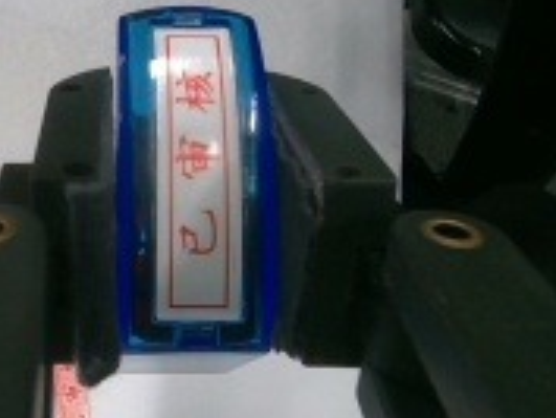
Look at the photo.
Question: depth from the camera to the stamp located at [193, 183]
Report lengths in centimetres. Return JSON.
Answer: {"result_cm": 10}

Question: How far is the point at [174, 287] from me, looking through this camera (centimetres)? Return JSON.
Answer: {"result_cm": 10}

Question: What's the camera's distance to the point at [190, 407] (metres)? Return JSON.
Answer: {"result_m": 0.23}

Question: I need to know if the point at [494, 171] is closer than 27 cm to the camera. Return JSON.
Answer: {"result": false}

